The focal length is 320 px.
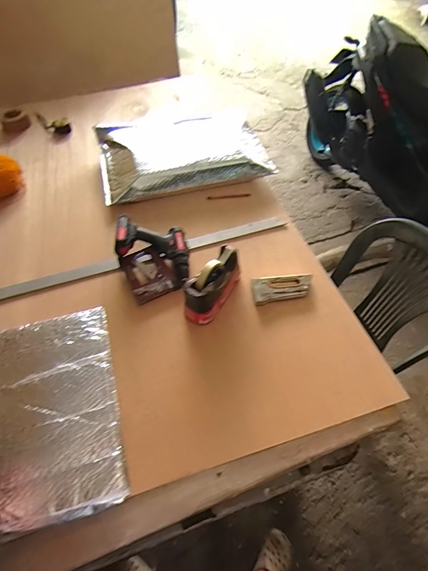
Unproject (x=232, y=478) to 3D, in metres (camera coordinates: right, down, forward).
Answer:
(0.037, 0.387, 0.645)

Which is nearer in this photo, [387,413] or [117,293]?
[387,413]

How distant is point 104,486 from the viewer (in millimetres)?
614

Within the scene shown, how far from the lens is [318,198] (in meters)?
2.317

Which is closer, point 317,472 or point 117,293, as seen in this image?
point 317,472

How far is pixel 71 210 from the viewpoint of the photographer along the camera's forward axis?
1150mm

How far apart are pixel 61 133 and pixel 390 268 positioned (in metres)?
1.475

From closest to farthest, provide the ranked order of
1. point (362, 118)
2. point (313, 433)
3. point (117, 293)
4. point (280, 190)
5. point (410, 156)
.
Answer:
point (313, 433)
point (117, 293)
point (410, 156)
point (362, 118)
point (280, 190)

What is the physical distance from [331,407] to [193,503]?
34.9 centimetres

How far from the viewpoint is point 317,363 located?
0.784m

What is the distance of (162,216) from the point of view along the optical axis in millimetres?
1059

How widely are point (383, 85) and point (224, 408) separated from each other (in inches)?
81.11

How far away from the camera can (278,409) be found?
72.1 cm

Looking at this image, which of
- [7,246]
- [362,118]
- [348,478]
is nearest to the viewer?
[7,246]

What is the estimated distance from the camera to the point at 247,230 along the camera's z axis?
1.031 m

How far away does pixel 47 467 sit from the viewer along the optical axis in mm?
628

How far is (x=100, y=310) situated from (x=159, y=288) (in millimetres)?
166

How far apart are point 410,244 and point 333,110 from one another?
168.1 centimetres

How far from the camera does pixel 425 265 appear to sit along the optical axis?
0.998 meters

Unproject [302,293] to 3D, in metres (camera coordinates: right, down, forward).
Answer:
(0.244, 0.023, 0.884)

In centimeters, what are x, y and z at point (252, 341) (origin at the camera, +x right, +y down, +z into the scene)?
(9.8, 14.1, 81.4)

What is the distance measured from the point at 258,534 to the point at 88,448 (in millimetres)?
915

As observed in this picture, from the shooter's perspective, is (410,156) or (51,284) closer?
(51,284)
